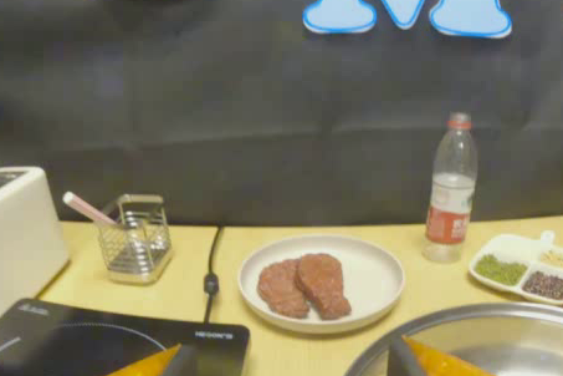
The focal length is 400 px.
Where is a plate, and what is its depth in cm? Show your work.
Position in the image: (373, 272)
Edge pixels: (239, 284), (403, 284)
Size in pixels = 403 - 239 = 164 px
Physical size ≈ 21.9 cm
Depth = focal length * physical size / size in pixels = 400 * 21.9 / 164 = 53.4 cm
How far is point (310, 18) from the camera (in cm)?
61.0
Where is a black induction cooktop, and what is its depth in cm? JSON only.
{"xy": [52, 346], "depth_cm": 32.0}
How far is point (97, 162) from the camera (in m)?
0.687
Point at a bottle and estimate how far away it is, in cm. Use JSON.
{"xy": [456, 166], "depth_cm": 51.9}
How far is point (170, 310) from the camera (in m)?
0.481
